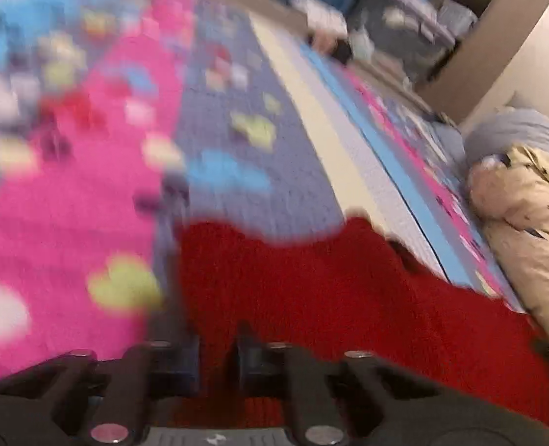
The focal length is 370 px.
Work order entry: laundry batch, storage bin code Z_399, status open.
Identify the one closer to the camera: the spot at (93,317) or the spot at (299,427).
The closer one is the spot at (299,427).

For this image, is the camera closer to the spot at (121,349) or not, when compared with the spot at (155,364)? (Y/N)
N

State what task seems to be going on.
handling or folding fabric

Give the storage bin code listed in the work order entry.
Z_399

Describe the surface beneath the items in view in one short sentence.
It is a bed or similar soft surface covered with a colorful patterned, striped fabric.

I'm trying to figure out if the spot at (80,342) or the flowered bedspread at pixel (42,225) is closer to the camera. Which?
The spot at (80,342) sits closer.

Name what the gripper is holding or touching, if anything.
a red cloth

